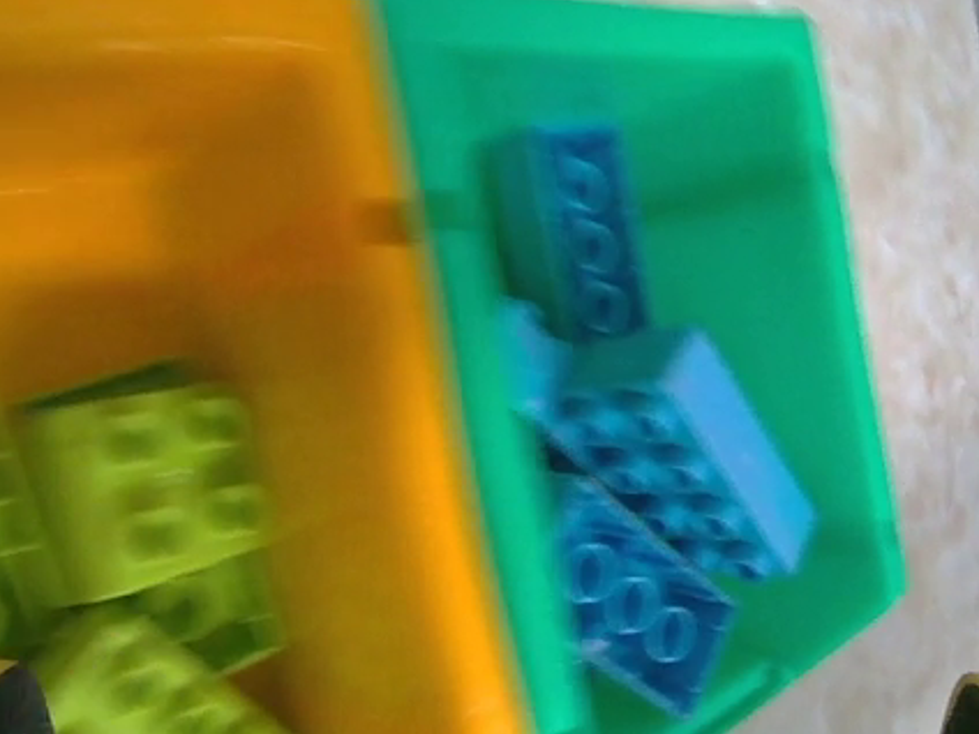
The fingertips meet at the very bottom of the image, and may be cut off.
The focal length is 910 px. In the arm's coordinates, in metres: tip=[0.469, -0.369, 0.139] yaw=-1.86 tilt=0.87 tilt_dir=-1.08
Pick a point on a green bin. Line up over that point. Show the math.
Green bin: pixel (730, 98)
Where the gripper would land: (165, 613)
Gap right in the picture ≈ 0.116 m
Gap up in the picture ≈ 0.116 m
Picture right, in the arm's axes = (cos(yaw), sin(yaw)) = (cos(-1.86), sin(-1.86)) = (-0.285, -0.958)
Picture up, in the arm's axes = (-sin(yaw), cos(yaw)) = (0.958, -0.285)
Move = gap right × picture right + gap up × picture up = 0.116 × (-0.285, -0.958) + 0.116 × (0.958, -0.285) = (0.078, -0.144) m
Target = tip + move = (0.469, -0.369) + (0.078, -0.144) = (0.547, -0.513) m
Length of the move = √(0.078² + (-0.144)²) = 0.164 m
Already lined up (within 0.02 m)? 0.164 ≥ 0.02, so no
